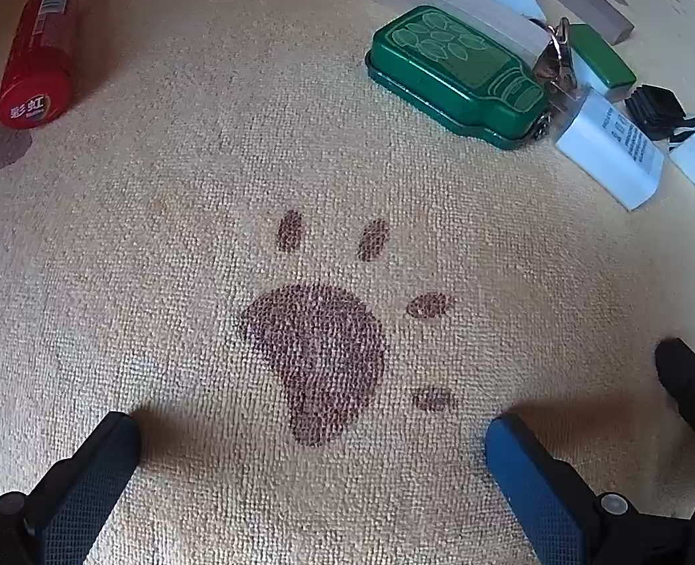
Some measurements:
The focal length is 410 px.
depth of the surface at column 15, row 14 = 16 centimeters
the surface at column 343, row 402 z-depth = 11 centimeters
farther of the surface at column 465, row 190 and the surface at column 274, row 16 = The surface at column 274, row 16
